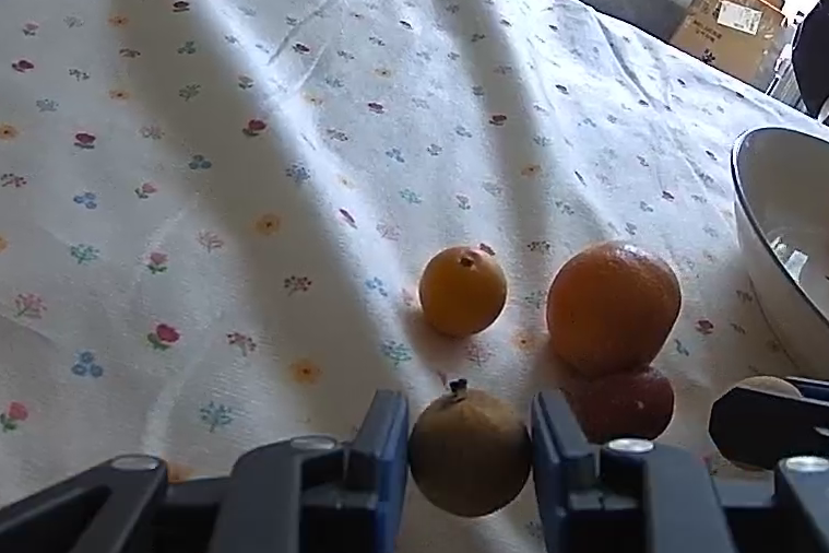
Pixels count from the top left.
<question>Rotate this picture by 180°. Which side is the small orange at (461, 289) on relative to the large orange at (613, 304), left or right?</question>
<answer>right</answer>
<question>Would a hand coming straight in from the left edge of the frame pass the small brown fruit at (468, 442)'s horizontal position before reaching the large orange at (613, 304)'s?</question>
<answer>yes</answer>
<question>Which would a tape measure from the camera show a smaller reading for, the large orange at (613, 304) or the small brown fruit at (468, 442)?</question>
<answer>the small brown fruit</answer>
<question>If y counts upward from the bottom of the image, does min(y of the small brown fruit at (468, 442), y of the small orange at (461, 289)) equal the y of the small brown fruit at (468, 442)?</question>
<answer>yes</answer>
